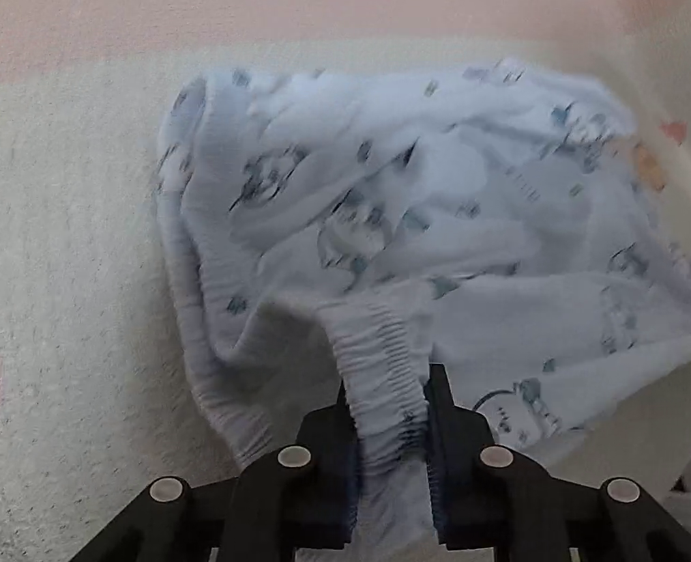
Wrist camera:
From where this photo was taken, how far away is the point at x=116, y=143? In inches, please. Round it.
6 inches.
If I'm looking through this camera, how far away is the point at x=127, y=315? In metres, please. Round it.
Somewhere near 0.14 metres.
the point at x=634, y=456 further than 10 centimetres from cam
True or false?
true
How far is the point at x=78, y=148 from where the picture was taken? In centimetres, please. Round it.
It's roughly 16 centimetres from the lens.
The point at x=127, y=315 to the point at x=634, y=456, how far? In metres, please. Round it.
Roughly 0.28 metres in a straight line.
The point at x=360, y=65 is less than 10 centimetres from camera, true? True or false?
false
